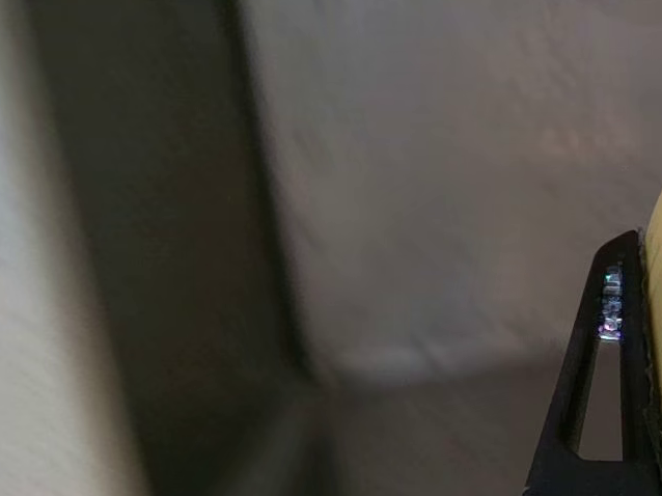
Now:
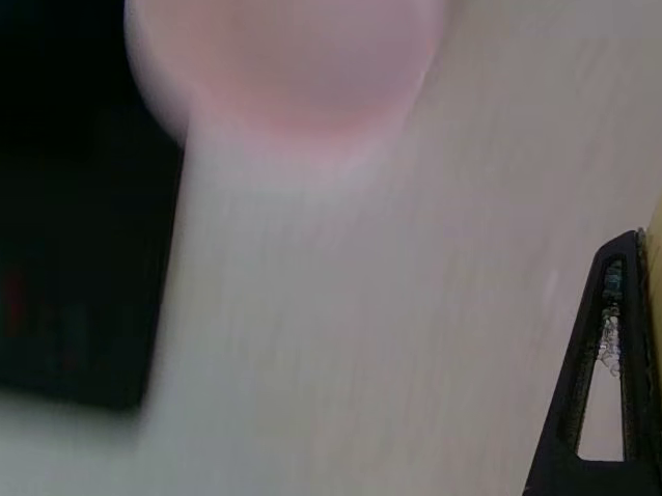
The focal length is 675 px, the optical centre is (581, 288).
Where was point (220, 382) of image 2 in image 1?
out of view
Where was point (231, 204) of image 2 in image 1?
out of view
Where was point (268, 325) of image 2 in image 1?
out of view
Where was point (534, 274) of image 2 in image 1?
out of view
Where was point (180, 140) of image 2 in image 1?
out of view
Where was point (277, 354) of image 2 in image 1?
out of view
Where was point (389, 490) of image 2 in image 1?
out of view
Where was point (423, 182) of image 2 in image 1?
out of view
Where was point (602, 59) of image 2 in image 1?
out of view
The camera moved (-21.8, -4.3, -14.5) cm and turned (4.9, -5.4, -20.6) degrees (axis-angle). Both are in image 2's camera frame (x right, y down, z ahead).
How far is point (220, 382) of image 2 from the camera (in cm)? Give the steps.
Match in image 1: out of view, so can't triangulate
Estimated depth ≈ 33.0 cm
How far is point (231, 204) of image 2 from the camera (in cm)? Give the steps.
Match in image 1: out of view, so can't triangulate
Estimated depth ≈ 31.9 cm
